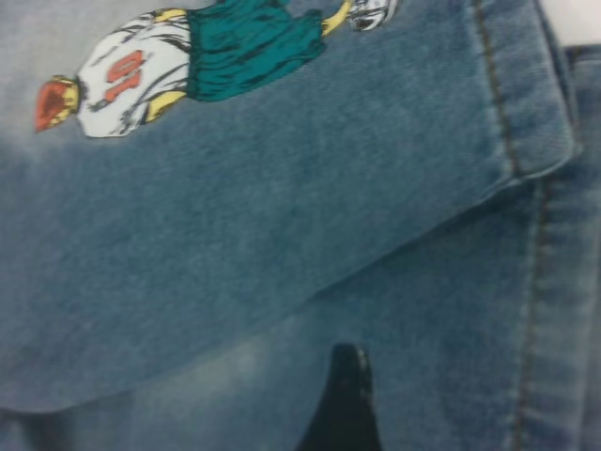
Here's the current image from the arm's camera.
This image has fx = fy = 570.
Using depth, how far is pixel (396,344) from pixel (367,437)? 8.5 centimetres.
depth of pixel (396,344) 17.1 centimetres.
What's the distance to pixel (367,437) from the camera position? 8.8 centimetres.
